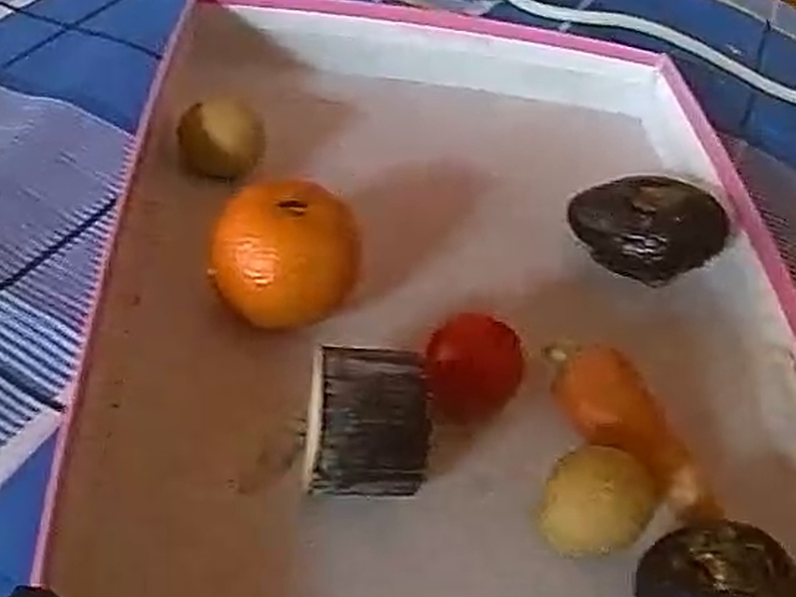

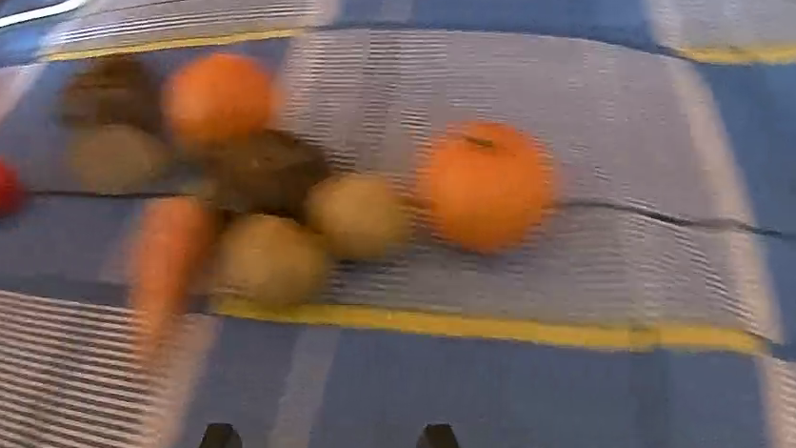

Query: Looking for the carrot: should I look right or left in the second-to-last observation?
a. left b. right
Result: b.
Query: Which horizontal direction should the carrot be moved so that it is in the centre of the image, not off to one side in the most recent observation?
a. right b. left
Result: a.
